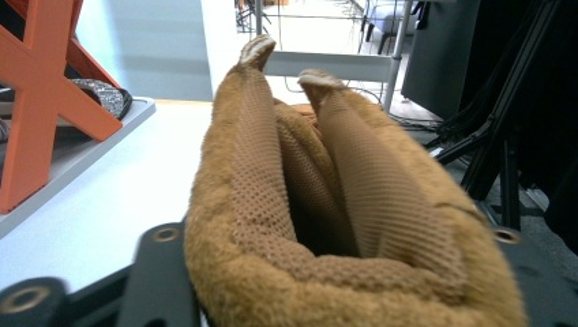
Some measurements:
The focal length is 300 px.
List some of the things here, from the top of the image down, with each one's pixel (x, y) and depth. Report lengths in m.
black tripod stand: [552, 23], 0.846 m
white metal frame: [281, 63], 1.696 m
orange shoe rack: [34, 66], 0.226 m

